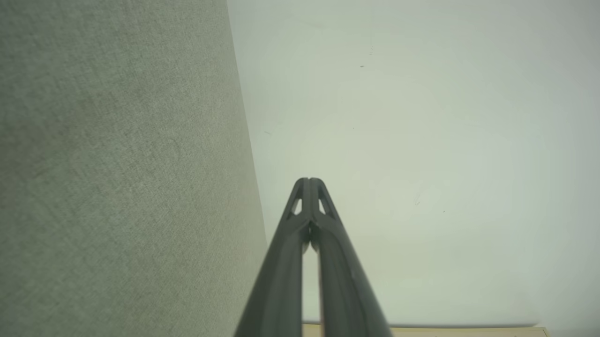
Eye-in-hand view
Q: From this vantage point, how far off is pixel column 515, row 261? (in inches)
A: 26.1in or so.
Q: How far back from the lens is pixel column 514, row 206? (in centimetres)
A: I'd say 57.6cm.
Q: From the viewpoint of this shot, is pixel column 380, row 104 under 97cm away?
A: yes
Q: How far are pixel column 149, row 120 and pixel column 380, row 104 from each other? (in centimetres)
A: I'd say 44.5cm.
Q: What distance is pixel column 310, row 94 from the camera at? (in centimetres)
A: Around 49.2cm.
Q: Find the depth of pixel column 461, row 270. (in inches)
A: Roughly 27.8in.
